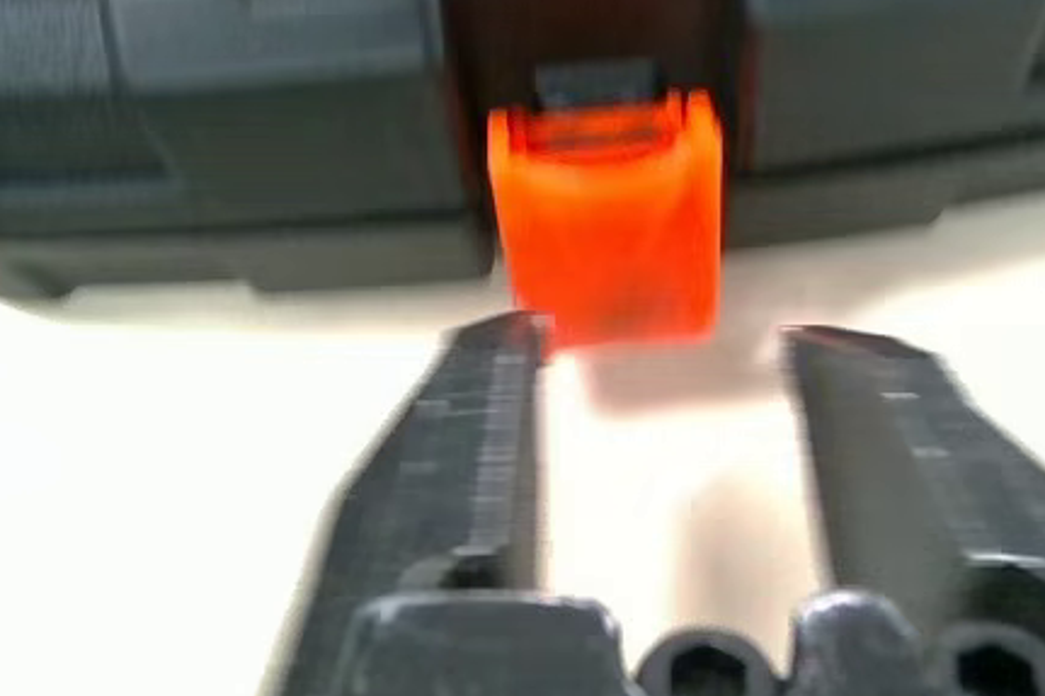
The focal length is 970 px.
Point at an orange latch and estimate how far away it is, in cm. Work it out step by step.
Position in the image: (604, 190)
Endpoints: (499, 227), (720, 212)
Apparent size = √((720 - 499)² + (227 - 212)²) = 222 px
True size ≈ 2.7 cm
Depth = focal length · true size / apparent size = 970 · 2.7 / 222 = 11.8 cm
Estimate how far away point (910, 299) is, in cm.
15.5
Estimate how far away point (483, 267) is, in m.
0.148
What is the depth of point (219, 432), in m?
0.148
